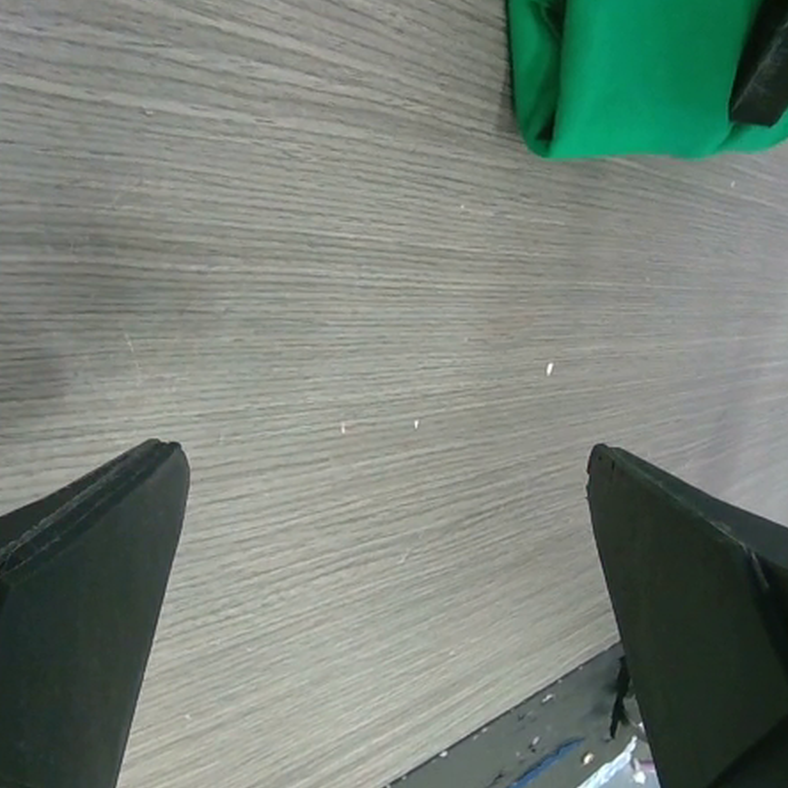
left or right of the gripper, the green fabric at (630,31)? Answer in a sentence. The answer is right.
